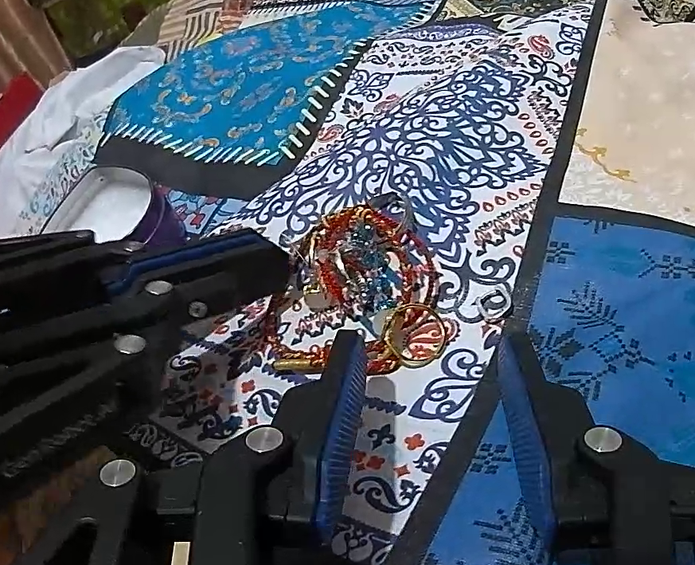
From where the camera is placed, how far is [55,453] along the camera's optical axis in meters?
0.084

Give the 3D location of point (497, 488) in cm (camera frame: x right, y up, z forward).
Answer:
(3.1, -4.6, 9.8)

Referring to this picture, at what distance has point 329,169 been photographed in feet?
0.655

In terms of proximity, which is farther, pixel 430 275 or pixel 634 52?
pixel 634 52

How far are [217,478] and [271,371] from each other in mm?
79

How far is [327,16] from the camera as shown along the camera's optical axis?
414 millimetres

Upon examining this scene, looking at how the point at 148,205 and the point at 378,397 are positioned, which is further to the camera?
the point at 148,205

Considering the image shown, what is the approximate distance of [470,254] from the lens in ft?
0.518

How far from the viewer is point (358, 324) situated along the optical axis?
0.157 metres

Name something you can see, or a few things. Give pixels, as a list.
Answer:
- gold ring [415, 334]

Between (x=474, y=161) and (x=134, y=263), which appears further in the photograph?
(x=474, y=161)

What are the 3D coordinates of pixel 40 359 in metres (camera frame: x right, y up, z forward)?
(-0.075, -0.020, 0.103)

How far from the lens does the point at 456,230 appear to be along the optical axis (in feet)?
0.544

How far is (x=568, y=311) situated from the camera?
13.3cm

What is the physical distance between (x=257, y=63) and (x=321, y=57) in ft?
0.182

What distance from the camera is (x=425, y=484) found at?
106mm

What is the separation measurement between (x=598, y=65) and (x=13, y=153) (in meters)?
0.958
